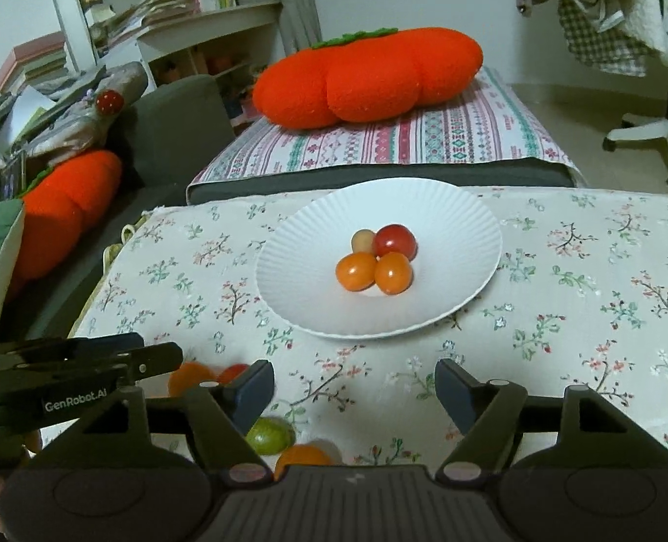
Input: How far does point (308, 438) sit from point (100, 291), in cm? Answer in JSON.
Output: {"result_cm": 36.0}
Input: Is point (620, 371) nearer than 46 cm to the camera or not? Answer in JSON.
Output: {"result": true}
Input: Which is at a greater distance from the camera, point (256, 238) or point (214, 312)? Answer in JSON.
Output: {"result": "point (256, 238)"}
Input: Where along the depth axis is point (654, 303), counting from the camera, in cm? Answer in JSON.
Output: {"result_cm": 22.3}
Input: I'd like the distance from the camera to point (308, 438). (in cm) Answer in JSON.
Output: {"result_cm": 22.6}
